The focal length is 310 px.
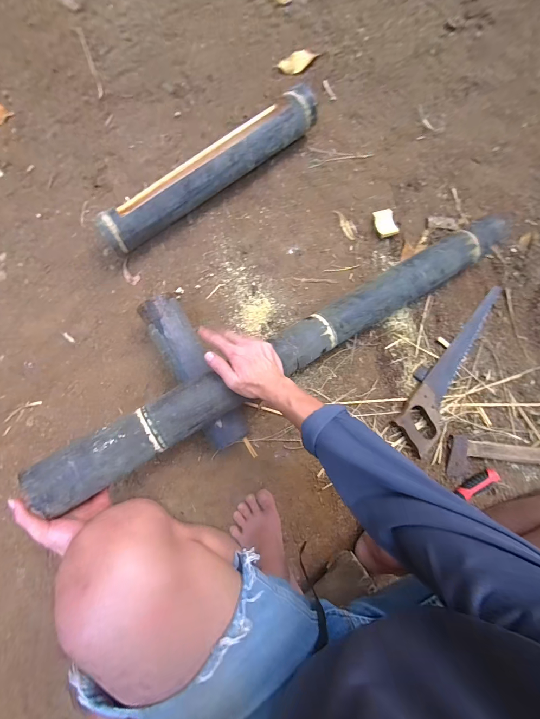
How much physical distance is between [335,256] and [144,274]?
41.9cm

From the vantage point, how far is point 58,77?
669mm

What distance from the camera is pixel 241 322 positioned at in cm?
68.3

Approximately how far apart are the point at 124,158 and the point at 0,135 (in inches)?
10.02

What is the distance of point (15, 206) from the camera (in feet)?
2.09

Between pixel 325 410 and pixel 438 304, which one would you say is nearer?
pixel 325 410

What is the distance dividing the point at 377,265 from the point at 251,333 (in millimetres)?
329

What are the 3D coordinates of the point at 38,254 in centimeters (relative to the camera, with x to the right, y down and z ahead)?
(-48.1, -21.6, 63.9)

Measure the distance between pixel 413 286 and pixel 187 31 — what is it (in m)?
0.74

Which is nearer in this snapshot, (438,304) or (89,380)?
(89,380)

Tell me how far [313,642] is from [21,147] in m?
1.02

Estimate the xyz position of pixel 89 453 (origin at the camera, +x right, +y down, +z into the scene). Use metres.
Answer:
(-0.257, 0.135, 0.430)

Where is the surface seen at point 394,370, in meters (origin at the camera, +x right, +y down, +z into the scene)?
(0.277, 0.027, 0.704)

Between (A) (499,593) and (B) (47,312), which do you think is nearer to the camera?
(A) (499,593)

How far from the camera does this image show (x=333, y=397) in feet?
2.25

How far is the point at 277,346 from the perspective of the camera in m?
0.57

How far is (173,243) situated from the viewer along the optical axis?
26.26 inches

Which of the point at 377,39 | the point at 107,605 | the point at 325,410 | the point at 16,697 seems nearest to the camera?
the point at 107,605

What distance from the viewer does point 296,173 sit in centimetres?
71.2

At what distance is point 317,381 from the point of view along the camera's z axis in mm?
686

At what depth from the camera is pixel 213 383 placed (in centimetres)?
51.6

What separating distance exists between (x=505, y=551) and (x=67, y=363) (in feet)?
2.41

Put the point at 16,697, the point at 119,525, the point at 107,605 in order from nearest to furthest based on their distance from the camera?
the point at 107,605 < the point at 119,525 < the point at 16,697
